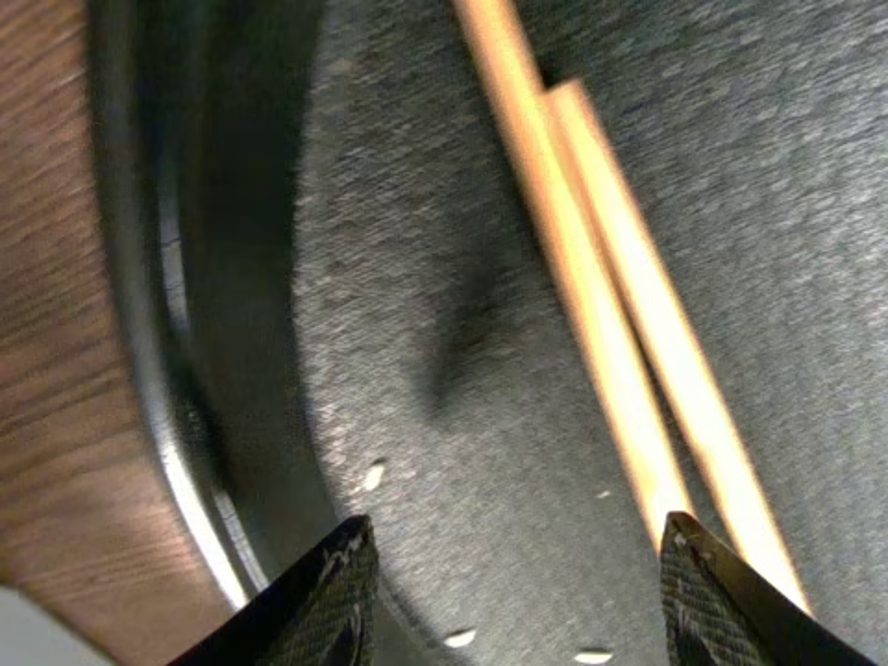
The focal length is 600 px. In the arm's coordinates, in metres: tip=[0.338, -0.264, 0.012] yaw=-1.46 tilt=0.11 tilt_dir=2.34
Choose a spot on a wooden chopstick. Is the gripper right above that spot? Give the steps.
Wooden chopstick: pixel (589, 163)
Where the gripper would land: (527, 465)
Error right in the image ≈ 0.008 m
Error up in the image ≈ 0.056 m
Image right, in the arm's axes = (cos(yaw), sin(yaw)) = (cos(-1.46), sin(-1.46)) = (0.111, -0.994)
Image up, in the arm's axes = (-sin(yaw), cos(yaw)) = (0.994, 0.111)
Move = error right * image right + error up * image up = 0.008 * (0.111, -0.994) + 0.056 * (0.994, 0.111) = (0.057, -0.002) m
New position = tip + move = (0.338, -0.264) + (0.057, -0.002) = (0.395, -0.266) m
Length of the move = sqrt(0.057^2 + (-0.002)^2) = 0.057 m
Lined up (within 0.02 m)? 0.057 >= 0.02, so no
